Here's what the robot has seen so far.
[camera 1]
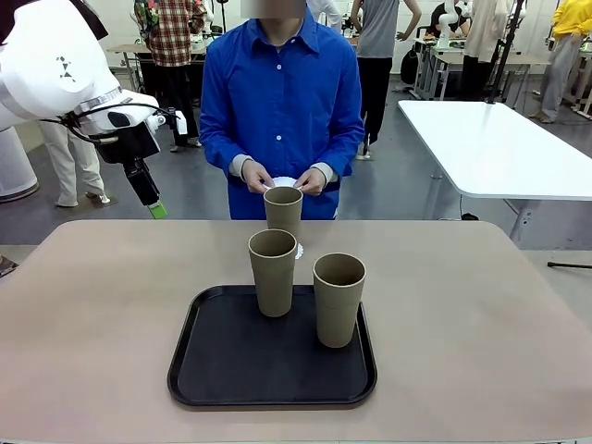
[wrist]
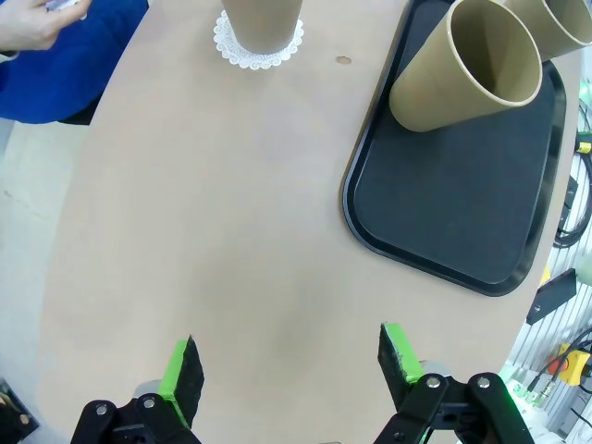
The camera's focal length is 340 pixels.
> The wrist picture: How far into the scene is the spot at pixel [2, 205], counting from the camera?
Roughly 115.4 centimetres from the viewpoint.
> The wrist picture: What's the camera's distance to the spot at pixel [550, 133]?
It's about 34.8 centimetres away.
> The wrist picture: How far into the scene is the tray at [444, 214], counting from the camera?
It's about 34.5 centimetres away.
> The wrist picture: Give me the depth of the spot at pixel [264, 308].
Close to 34.2 centimetres.
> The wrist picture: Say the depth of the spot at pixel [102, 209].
It's roughly 32.4 centimetres from the lens.
